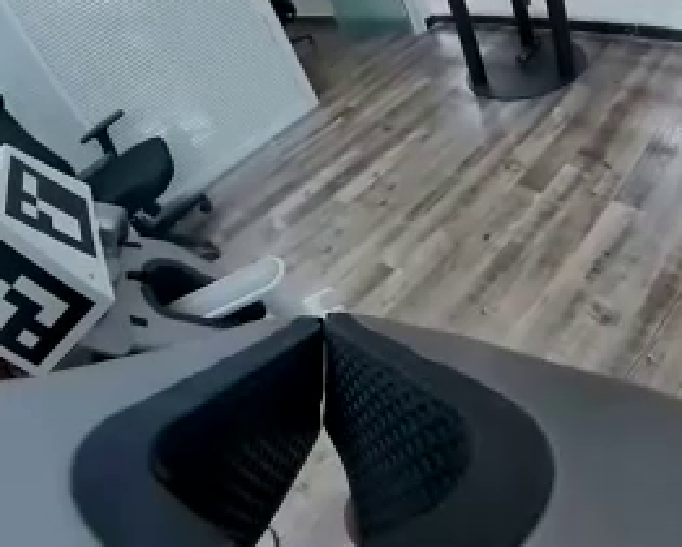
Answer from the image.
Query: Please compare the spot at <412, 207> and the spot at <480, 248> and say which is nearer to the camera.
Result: The spot at <480, 248>.
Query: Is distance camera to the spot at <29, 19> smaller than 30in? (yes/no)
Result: No.
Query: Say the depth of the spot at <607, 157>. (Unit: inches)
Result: 42.8in.
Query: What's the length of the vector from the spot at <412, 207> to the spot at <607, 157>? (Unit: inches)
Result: 26.3in.
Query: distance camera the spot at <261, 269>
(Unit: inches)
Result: 10.4in.
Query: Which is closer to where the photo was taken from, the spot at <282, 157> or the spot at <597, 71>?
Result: The spot at <597, 71>.
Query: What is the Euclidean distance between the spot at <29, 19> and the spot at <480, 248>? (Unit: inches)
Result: 79.2in.
